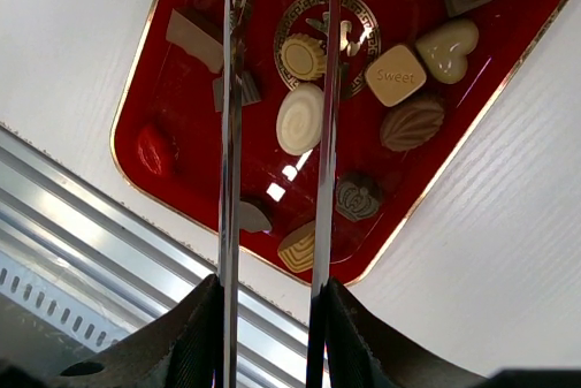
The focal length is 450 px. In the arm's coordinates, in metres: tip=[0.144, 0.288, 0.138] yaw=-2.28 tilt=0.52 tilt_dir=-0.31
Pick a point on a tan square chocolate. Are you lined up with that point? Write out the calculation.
Tan square chocolate: pixel (395, 75)
Spot straight below the gripper: (321, 181)
Error right in the picture ≈ 0.035 m
Error up in the picture ≈ 0.059 m
Picture right, in the arm's axes = (cos(yaw), sin(yaw)) = (cos(-2.28), sin(-2.28)) = (-0.651, -0.759)
Picture up, in the arm's axes = (-sin(yaw), cos(yaw)) = (0.759, -0.651)
Move = error right × picture right + error up × picture up = 0.035 × (-0.651, -0.759) + 0.059 × (0.759, -0.651) = (0.022, -0.065) m
Target = tip + move = (0.144, 0.288) + (0.022, -0.065) = (0.166, 0.223) m
Distance to move = √(0.022² + (-0.065)²) = 0.069 m
Lined up (within 0.02 m)? 0.069 ≥ 0.02, so no
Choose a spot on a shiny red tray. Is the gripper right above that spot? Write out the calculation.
Shiny red tray: pixel (167, 94)
Spot straight below the gripper: (321, 181)
Error right in the picture ≈ -0.089 m
Error up in the picture ≈ 0.046 m
Picture right, in the arm's axes = (cos(yaw), sin(yaw)) = (cos(-2.28), sin(-2.28)) = (-0.651, -0.759)
Picture up, in the arm's axes = (-sin(yaw), cos(yaw)) = (0.759, -0.651)
Move = error right × picture right + error up × picture up = -0.089 × (-0.651, -0.759) + 0.046 × (0.759, -0.651) = (0.093, 0.038) m
Target = tip + move = (0.144, 0.288) + (0.093, 0.038) = (0.237, 0.326) m
Distance to move = √(0.093² + 0.038²) = 0.100 m
Lined up (within 0.02 m)? 0.100 ≥ 0.02, so no
